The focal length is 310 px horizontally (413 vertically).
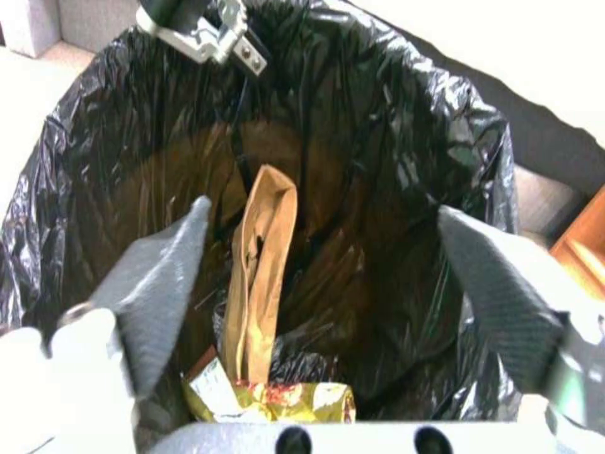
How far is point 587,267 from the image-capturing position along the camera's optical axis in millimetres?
989

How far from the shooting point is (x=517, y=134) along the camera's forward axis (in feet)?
2.766

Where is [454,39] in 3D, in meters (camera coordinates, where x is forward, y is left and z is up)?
(0.682, -0.335, 0.311)

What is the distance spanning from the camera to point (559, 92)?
2.495 ft

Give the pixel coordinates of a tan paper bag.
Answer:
(262,270)

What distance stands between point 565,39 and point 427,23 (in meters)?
0.331

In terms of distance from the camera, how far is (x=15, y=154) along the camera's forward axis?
0.489 metres

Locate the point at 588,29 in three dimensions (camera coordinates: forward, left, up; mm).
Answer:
(685, -638, 329)

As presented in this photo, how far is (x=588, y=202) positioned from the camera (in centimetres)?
101.1

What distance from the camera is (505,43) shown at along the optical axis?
2.268 feet

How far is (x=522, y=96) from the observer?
2.542 feet

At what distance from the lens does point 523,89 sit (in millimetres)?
752

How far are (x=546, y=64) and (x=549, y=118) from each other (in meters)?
0.141
